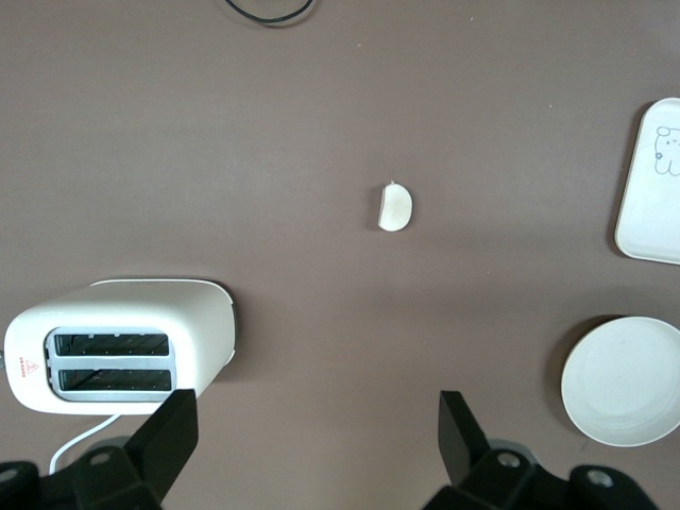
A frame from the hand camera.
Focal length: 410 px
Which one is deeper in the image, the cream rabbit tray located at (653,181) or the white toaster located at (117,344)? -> The cream rabbit tray, I'd say.
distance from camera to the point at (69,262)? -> 60.3cm or so.
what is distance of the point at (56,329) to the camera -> Roughly 44.8cm.
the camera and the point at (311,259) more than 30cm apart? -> yep
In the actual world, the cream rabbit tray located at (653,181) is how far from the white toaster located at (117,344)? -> About 74.6cm.
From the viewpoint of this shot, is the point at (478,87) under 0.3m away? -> nope
